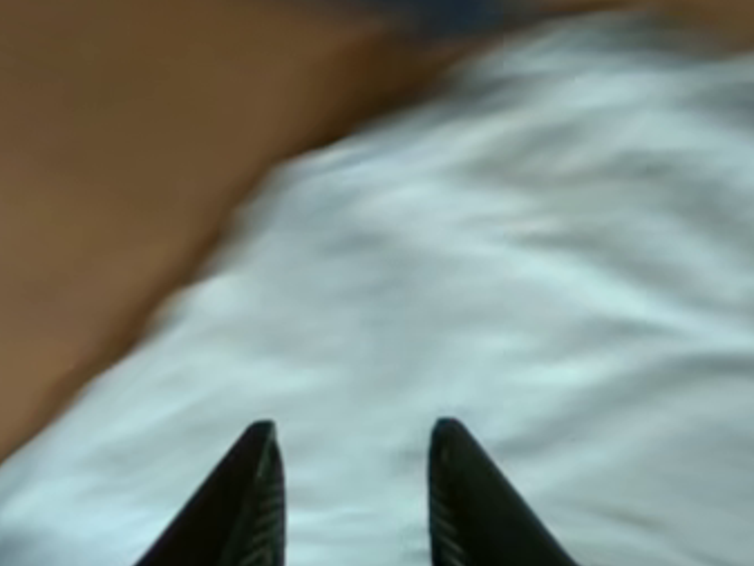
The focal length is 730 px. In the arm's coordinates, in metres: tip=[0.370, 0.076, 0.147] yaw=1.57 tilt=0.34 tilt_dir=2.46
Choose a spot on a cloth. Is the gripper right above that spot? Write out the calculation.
Cloth: at (681, 258)
Spot straight below the gripper: (255, 207)
Gap right in the picture: about 0.174 m
Gap up in the picture: about -0.028 m
Picture right, in the arm's axes = (cos(yaw), sin(yaw)) = (cos(1.57), sin(1.57)) = (0.001, 1.000)
Picture up, in the arm's axes = (-sin(yaw), cos(yaw)) = (-1.000, 0.001)
Move = gap right * picture right + gap up * picture up = 0.174 * (0.001, 1.000) + (-0.028) * (-1.000, 0.001) = (0.028, 0.174) m
Goal = tip + move = (0.370, 0.076) + (0.028, 0.174) = (0.398, 0.250) m
Distance to move = sqrt(0.028^2 + 0.174^2) = 0.176 m
Lined up (within 0.02 m)? 0.176 >= 0.02, so no
